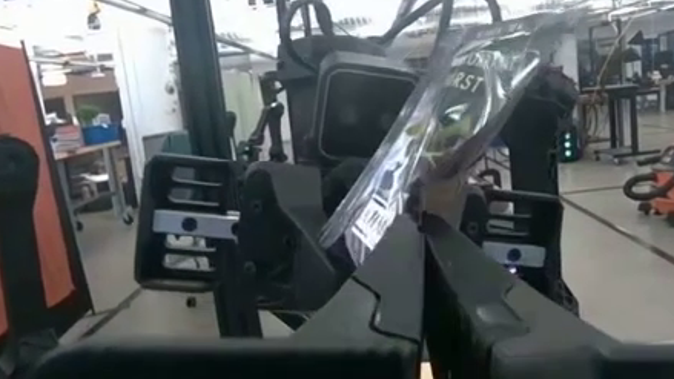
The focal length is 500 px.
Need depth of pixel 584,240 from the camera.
About 137.5 in.
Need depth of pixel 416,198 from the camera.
About 4.9 in.
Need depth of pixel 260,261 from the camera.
About 8.0 in.
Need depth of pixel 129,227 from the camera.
About 201.2 in.
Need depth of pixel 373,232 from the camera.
About 5.2 in.
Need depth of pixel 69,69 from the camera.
About 184.3 in.
